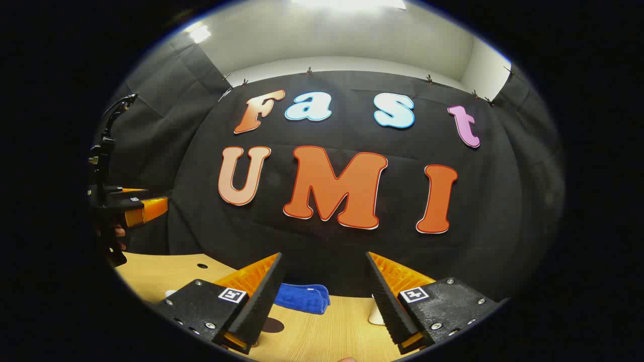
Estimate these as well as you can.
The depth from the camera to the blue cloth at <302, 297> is 52.3 cm.
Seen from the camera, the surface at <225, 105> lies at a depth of 99.0 cm.
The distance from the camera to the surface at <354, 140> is 65.9 cm.
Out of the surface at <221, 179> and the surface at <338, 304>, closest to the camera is the surface at <338, 304>.
